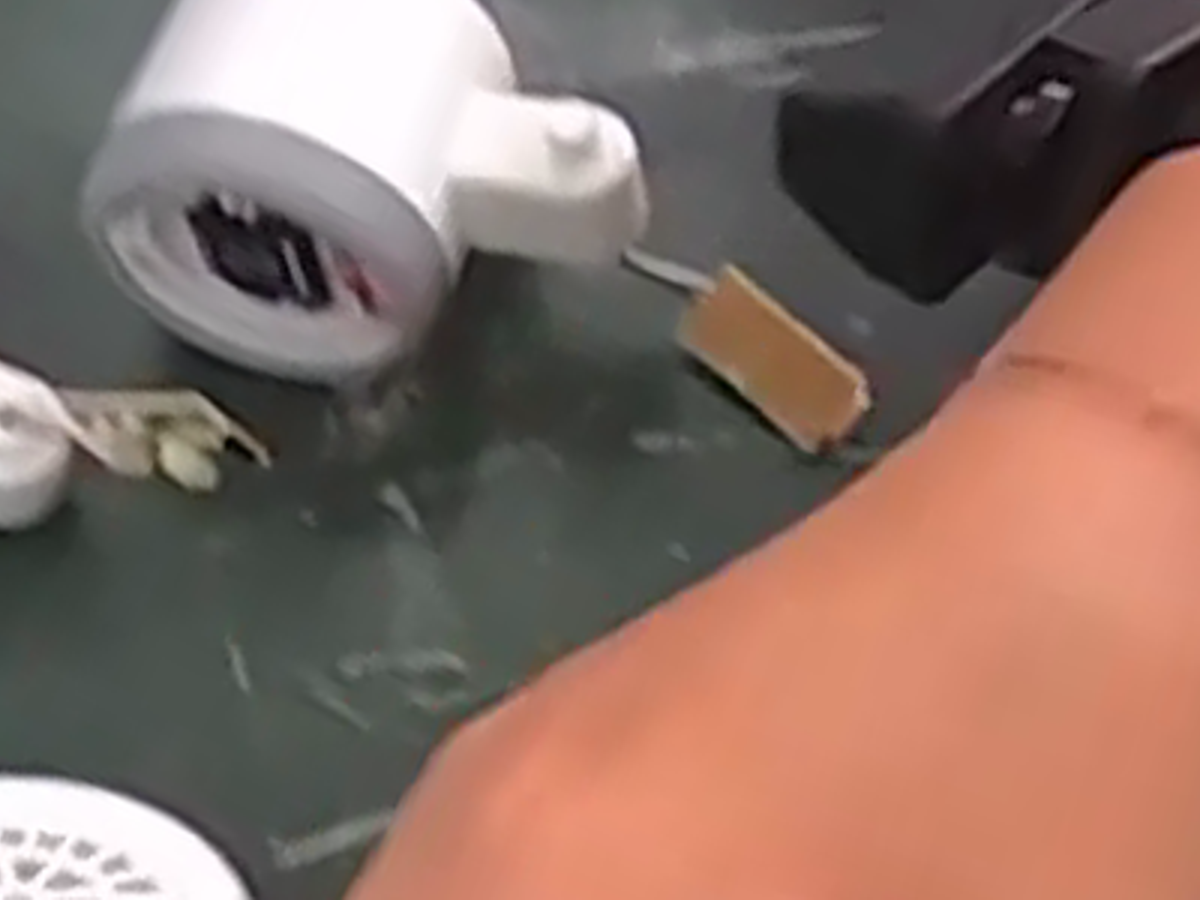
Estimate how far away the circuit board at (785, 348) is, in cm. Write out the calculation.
Endpoints: (696, 293), (852, 430)
Real size ≈ 3.4 cm
Size in pixels = √((852 - 696)² + (430 - 293)²) = 208 px
Focal length ≈ 2160 px
Distance from the camera = focal length × real size / size in pixels = 2160 × 3.4 / 208 = 35.3 cm
